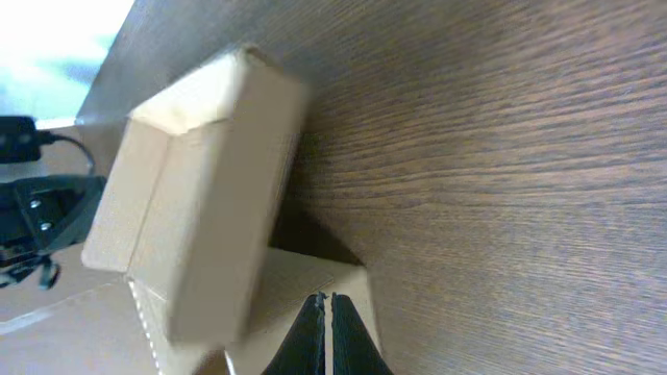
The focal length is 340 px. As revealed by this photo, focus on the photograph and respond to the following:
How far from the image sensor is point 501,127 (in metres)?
0.140

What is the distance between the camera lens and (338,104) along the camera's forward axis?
0.664 ft

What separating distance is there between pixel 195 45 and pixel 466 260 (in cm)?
29.1

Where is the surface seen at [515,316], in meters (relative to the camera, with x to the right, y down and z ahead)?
(0.086, 0.061, 0.157)

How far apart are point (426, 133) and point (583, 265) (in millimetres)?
84

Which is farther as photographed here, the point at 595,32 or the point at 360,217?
the point at 360,217

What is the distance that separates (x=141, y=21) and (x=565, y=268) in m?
0.456

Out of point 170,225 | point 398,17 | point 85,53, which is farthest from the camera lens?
point 85,53

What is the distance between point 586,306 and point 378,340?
0.131 m

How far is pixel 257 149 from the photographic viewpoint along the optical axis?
14.9 centimetres

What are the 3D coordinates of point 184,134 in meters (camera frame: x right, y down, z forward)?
(-0.128, -0.045, 0.296)

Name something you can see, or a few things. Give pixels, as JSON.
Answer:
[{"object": "lid", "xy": [203, 188]}]

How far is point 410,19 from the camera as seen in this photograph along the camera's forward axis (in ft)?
0.515

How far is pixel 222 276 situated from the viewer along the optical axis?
0.460ft

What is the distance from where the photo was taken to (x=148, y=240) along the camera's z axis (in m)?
0.283

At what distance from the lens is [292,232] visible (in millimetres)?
273

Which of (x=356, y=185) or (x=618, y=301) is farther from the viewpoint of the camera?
(x=356, y=185)

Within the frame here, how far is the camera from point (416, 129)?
170 mm
